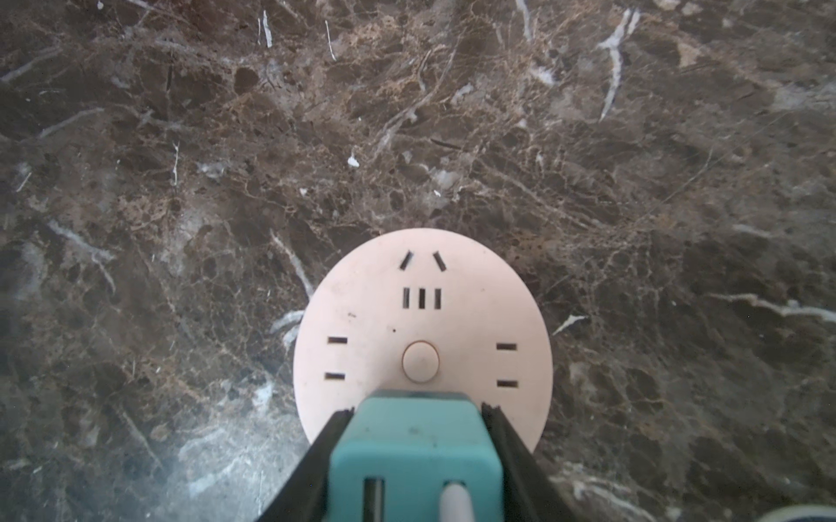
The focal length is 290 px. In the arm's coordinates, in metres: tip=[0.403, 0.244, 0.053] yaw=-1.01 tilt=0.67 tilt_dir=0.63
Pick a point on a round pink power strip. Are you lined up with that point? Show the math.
Round pink power strip: at (422, 314)
Spot straight below the gripper: (418, 426)
Gap right in the picture ≈ 0.001 m
Gap up in the picture ≈ 0.034 m
Picture right, in the arm's axes = (cos(yaw), sin(yaw)) = (cos(-1.01), sin(-1.01)) = (0.532, -0.847)
Picture up, in the arm's axes = (-sin(yaw), cos(yaw)) = (0.847, 0.532)
Move = gap right × picture right + gap up × picture up = 0.001 × (0.532, -0.847) + 0.034 × (0.847, 0.532) = (0.029, 0.017) m
New position = tip + move = (0.403, 0.244) + (0.029, 0.017) = (0.432, 0.261) m
Distance to move = √(0.029² + 0.017²) = 0.034 m
Lined up (within 0.02 m)? 0.034 ≥ 0.02, so no
